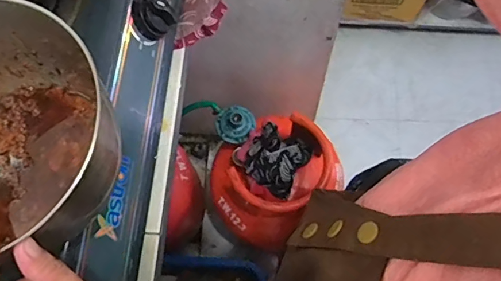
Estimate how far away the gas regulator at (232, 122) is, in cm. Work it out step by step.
Edges: (215, 124), (255, 124)
Actual span ≈ 8.6 cm
Span in the image = 255 − 215 = 40 px
Focal length ≈ 450 px
Depth = focal length × actual span / span in the image = 450 × 8.6 / 40 = 96.8 cm
